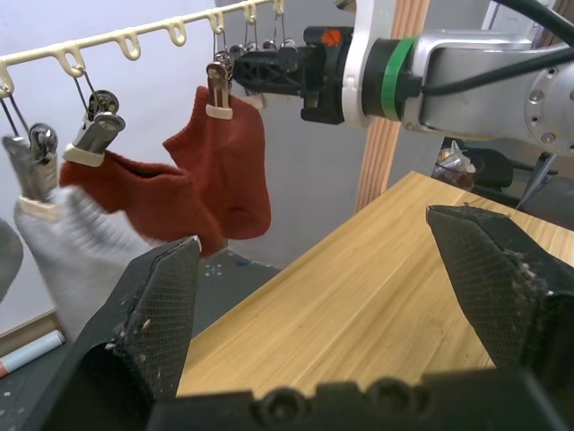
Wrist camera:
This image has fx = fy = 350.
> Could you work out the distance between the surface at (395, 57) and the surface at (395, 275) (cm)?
approx. 31.4 centimetres
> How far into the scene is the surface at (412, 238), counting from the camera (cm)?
approx. 53.2 centimetres
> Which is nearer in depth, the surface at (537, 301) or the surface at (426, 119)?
the surface at (537, 301)
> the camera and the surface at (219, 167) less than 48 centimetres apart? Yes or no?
yes
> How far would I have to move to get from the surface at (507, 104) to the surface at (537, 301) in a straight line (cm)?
approx. 17.3 centimetres
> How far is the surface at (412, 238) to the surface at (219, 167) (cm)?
approx. 32.9 centimetres
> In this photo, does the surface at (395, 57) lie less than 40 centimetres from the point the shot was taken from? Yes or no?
yes
